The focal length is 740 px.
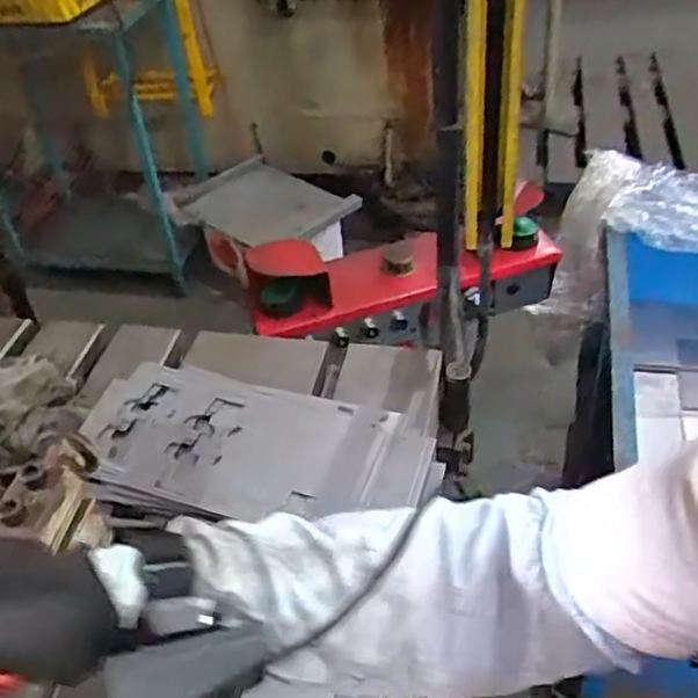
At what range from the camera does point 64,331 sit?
2.945 ft

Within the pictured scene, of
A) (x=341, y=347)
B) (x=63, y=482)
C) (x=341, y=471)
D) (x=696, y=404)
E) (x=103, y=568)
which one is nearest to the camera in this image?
(x=103, y=568)

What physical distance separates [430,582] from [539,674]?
0.250 ft

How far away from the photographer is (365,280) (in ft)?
4.267

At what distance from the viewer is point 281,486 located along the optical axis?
0.620 meters

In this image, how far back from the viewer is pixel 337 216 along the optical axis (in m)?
2.778

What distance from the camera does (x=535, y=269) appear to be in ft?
4.533

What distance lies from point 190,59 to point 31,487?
242.6cm

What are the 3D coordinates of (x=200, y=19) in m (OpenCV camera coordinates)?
(-0.504, -1.116, 2.508)

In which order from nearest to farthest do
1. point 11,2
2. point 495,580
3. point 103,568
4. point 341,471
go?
1. point 103,568
2. point 495,580
3. point 341,471
4. point 11,2

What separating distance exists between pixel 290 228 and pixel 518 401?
4.151ft

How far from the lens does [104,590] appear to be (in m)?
0.319

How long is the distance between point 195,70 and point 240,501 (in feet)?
7.830

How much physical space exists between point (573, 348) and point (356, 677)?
1321 mm

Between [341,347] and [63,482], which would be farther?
[341,347]

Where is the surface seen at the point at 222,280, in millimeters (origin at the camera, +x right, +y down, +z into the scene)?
(-489, -266, 2856)

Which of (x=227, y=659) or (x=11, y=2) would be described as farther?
(x=11, y=2)

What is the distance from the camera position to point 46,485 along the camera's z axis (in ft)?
1.702

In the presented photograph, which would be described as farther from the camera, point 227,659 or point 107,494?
point 107,494

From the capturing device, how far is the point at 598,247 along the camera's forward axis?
155.4cm

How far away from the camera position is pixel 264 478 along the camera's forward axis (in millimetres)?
621

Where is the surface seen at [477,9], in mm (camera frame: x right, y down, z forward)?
(114, -303, 662)

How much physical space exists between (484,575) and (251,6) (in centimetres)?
261.3
